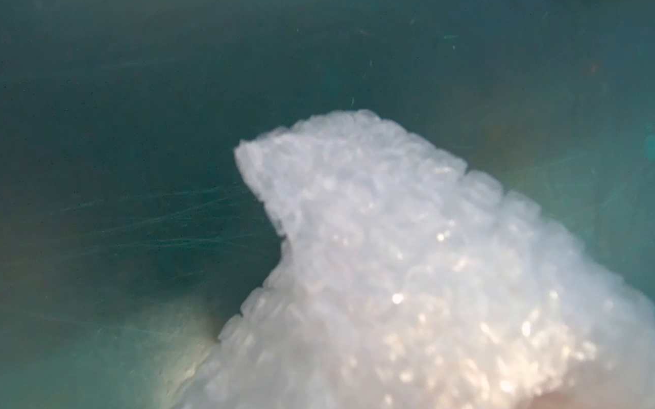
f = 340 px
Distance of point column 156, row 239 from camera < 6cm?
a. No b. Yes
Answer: a
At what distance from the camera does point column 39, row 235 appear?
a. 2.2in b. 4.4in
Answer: b
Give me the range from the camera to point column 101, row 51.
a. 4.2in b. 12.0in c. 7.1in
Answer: a
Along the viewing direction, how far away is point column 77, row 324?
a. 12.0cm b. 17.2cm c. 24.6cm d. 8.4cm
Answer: a
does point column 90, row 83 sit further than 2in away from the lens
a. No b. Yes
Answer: b
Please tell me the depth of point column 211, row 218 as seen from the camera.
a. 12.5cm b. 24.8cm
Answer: a
